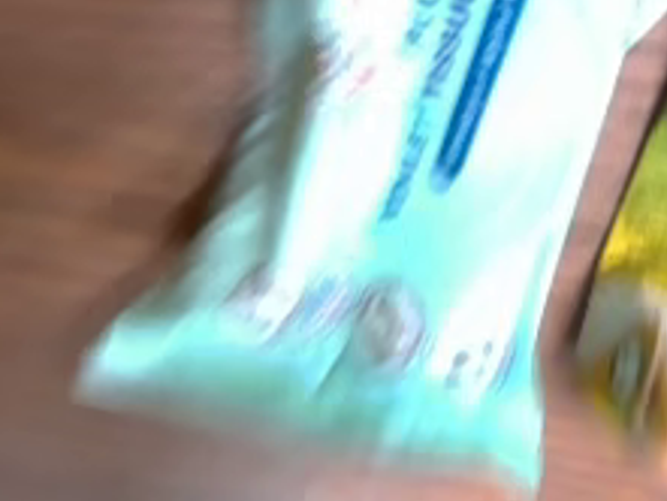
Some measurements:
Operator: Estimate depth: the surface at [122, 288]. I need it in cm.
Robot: 19.0 centimetres
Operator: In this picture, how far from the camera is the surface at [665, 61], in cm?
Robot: 18.7 centimetres
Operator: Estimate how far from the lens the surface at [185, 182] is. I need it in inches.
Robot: 7.3 inches
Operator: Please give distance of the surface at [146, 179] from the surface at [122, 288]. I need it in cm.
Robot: 2.2 centimetres
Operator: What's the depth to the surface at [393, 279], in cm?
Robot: 16.0 centimetres
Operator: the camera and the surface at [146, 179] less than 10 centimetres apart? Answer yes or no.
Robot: No
